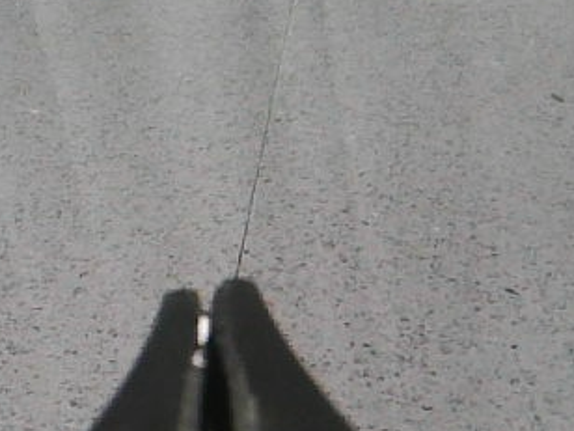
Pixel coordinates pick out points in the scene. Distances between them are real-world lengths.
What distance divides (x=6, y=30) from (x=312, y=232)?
13.66 inches

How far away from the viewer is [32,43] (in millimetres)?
656

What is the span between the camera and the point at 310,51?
61.4cm

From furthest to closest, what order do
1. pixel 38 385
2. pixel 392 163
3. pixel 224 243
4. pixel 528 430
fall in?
pixel 392 163, pixel 224 243, pixel 38 385, pixel 528 430

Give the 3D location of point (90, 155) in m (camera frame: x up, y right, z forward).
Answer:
(0.034, -0.115, 0.529)

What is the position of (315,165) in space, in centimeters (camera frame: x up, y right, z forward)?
(2.8, 1.6, 50.8)

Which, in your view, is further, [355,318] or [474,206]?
[474,206]

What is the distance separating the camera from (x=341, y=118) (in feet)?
1.787

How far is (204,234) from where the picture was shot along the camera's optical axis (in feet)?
1.522

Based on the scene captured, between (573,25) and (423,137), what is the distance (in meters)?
0.167

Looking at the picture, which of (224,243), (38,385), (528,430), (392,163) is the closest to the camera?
(528,430)

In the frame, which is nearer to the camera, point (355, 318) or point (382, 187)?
point (355, 318)

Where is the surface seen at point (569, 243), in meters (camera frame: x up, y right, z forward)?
(-0.012, 0.129, 0.442)

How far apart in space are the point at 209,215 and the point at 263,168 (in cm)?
4.9

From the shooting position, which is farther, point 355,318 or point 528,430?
point 355,318

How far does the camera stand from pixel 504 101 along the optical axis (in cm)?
54.5

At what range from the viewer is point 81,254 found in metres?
0.457

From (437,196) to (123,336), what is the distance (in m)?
0.174

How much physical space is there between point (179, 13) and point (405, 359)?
378 mm

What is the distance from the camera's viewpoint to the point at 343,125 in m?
0.537

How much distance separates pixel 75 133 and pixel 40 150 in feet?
0.080

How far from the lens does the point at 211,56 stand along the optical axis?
2.026ft

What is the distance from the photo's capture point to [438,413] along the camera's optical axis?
36.9 centimetres
